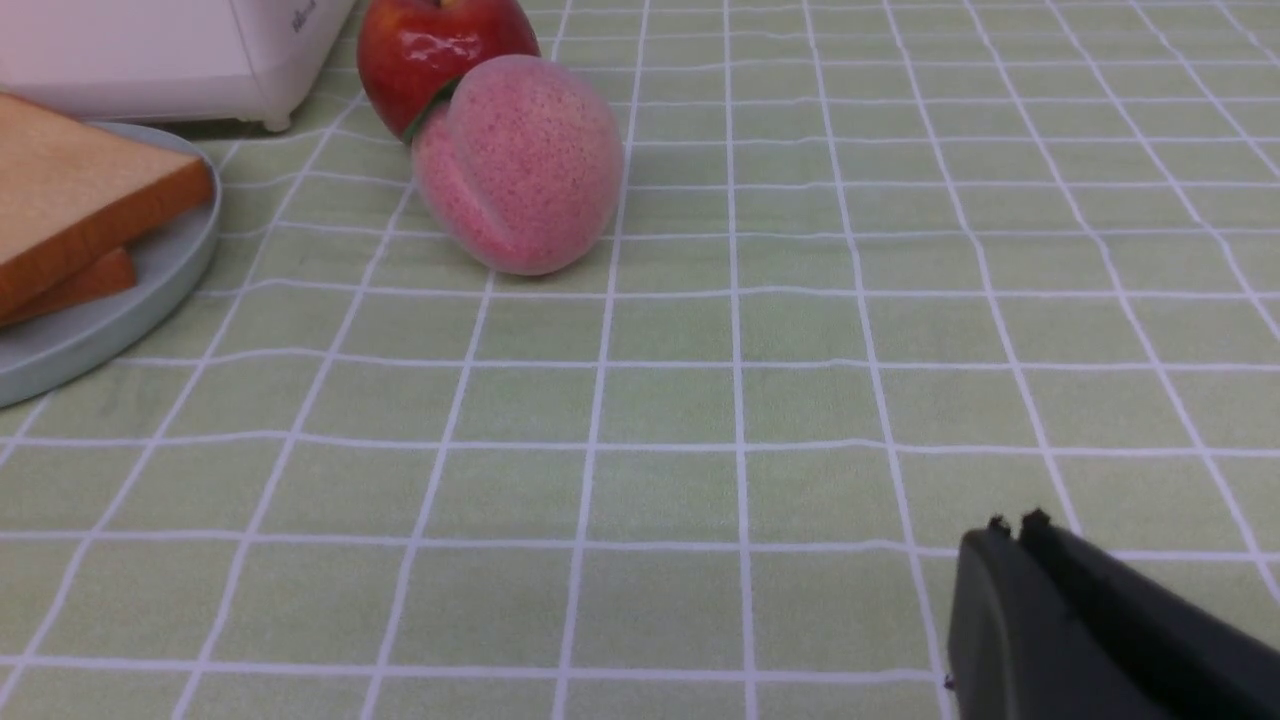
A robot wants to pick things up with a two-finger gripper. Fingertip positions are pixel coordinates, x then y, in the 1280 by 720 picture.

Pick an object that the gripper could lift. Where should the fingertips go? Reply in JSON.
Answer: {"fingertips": [[396, 148], [631, 150]]}

